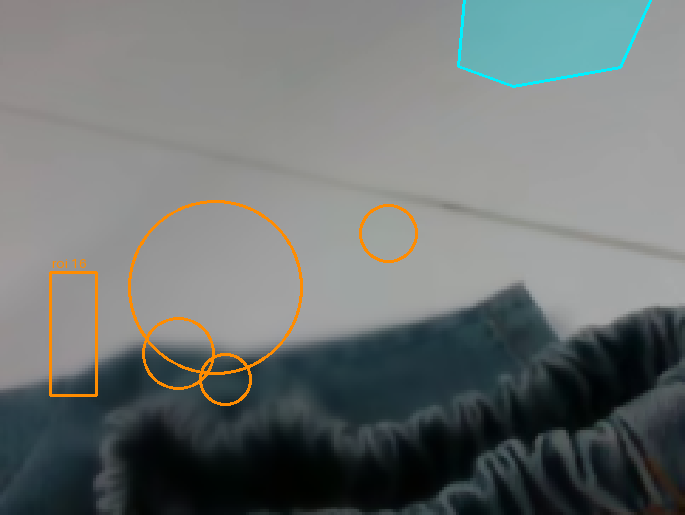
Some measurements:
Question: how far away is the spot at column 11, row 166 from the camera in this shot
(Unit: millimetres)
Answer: The depth at the spot at column 11, row 166 is 537 mm.

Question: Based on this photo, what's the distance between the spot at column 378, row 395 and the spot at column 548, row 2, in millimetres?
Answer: The direct distance between the spot at column 378, row 395 and the spot at column 548, row 2 works out to 395 mm.

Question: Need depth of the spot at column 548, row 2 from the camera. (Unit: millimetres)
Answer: The z-distance from the camera to the spot at column 548, row 2 is 634 mm.

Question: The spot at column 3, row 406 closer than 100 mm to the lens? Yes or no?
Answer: no

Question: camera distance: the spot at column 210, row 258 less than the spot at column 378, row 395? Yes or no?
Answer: no

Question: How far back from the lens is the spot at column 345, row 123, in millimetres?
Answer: Seen from the camera, the spot at column 345, row 123 lies at a depth of 532 mm.

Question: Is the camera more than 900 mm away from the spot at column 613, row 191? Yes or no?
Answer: no

